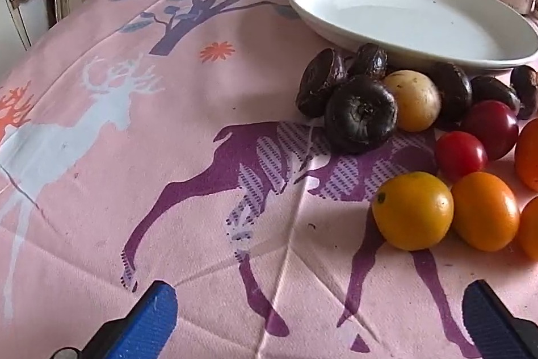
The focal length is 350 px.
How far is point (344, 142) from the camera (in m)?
0.197
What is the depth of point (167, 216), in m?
0.174
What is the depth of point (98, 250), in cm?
15.6
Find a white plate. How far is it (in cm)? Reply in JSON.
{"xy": [423, 17], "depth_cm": 34.0}
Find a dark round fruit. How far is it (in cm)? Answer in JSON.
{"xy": [454, 86], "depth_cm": 20.6}
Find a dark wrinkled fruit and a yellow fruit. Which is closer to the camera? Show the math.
Dark wrinkled fruit: pixel (362, 112), depth ≈ 19.5 cm
Yellow fruit: pixel (413, 207), depth ≈ 14.5 cm
Comparison: 14.5 < 19.5
Answer: yellow fruit
